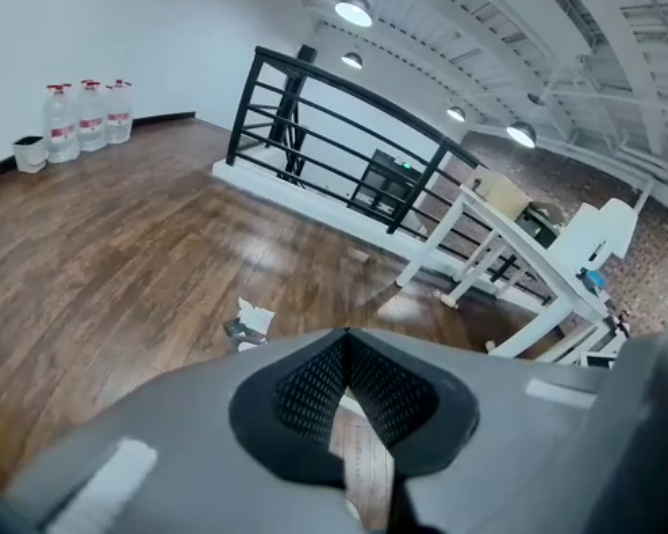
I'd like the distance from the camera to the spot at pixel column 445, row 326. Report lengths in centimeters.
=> 126.5 cm.
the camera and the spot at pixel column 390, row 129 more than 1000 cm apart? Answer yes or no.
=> No.
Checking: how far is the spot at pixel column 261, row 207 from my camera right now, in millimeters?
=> 1352 mm.
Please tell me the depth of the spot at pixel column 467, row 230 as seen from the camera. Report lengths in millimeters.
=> 4313 mm.
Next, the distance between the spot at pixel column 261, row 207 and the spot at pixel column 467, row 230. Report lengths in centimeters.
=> 477.2 cm.
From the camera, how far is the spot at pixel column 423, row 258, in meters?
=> 1.226 m.
